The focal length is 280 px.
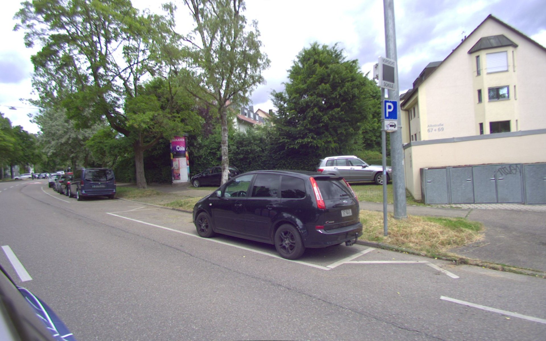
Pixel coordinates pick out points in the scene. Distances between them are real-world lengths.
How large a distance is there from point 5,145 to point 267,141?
5961cm

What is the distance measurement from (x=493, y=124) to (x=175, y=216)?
92.1ft

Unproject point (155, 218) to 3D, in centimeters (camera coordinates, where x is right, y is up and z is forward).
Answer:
(-421, -176, 1050)

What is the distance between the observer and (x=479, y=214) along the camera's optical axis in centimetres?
771

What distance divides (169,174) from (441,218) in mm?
23068

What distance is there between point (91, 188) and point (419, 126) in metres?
25.4

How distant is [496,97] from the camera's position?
22897 mm

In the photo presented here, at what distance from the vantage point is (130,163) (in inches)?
1121

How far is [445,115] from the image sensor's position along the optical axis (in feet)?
79.6

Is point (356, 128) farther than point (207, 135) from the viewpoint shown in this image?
No

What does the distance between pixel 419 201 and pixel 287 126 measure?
14932mm

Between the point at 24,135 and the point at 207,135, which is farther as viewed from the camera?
the point at 24,135

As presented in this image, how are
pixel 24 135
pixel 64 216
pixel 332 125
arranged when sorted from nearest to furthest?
pixel 64 216 < pixel 332 125 < pixel 24 135

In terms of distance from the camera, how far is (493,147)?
385 inches

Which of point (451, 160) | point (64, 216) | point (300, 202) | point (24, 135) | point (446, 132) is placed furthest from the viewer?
point (24, 135)

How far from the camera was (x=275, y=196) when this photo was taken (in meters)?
5.19

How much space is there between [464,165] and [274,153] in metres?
15.5

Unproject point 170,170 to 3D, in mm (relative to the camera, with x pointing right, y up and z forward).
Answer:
(-8916, -41, 25846)

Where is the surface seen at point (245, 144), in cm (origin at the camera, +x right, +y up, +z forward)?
(-193, 200, 2344)

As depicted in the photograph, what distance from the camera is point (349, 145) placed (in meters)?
23.3

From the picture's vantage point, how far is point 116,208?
45.0 ft

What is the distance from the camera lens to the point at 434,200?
9.69 m
